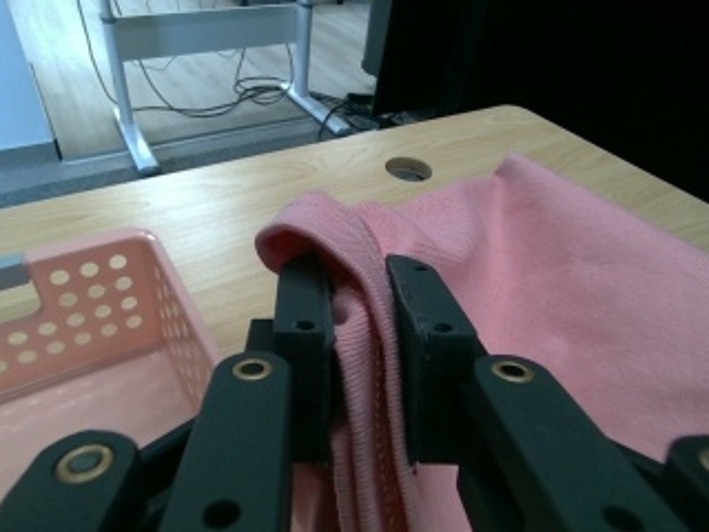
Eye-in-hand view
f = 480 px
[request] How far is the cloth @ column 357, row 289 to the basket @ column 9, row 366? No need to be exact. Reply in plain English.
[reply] Going straight from the cloth @ column 357, row 289 to the basket @ column 9, row 366 covers 248 mm.
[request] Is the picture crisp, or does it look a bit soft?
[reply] It looks a bit soft and grainy, though the main objects are still easy to make out.
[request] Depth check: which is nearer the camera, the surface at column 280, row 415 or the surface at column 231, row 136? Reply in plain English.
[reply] Of the surface at column 280, row 415 and the surface at column 231, row 136, the shallower in depth is the surface at column 280, row 415.
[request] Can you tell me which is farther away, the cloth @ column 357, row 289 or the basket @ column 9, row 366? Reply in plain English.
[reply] Of the cloth @ column 357, row 289 and the basket @ column 9, row 366, the more distant from the viewpoint is the basket.
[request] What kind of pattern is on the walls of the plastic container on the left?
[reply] Rows of round holes
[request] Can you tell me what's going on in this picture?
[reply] A black gripper is holding a fold of pink fabric over a light wooden table, with a pink plastic basket to the left and cables on the floor in the background.
